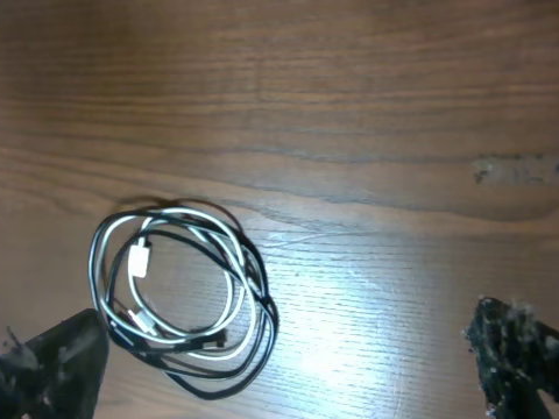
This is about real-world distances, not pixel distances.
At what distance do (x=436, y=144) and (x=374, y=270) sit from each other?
8.8 centimetres

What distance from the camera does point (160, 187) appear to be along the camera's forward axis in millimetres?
276

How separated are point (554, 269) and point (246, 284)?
192 millimetres

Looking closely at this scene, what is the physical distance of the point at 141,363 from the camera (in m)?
0.330

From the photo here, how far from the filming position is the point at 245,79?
0.238 meters

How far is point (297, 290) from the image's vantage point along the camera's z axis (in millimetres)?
269

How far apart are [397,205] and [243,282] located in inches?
4.63

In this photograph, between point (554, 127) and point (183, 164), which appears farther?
point (183, 164)

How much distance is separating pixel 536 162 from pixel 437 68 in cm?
7.6

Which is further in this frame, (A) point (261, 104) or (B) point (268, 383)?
(B) point (268, 383)

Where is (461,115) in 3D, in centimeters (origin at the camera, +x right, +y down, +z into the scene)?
(10.2, -5.3, 21.1)

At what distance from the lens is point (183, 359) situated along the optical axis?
316mm

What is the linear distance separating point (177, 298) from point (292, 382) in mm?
111

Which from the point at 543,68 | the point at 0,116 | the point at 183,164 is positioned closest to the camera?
the point at 543,68

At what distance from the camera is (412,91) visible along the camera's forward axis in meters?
0.214

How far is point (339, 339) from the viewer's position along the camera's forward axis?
271 millimetres

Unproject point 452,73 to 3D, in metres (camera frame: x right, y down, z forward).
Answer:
(0.095, -0.075, 0.207)

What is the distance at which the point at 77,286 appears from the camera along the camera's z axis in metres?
0.325

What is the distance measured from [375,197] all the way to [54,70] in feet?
0.808

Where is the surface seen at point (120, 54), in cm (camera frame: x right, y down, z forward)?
(-10.8, -10.6, 25.6)

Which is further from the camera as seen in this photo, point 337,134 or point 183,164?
point 183,164

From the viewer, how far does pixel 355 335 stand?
267 mm

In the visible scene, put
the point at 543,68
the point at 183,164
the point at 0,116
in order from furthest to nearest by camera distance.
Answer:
the point at 0,116
the point at 183,164
the point at 543,68
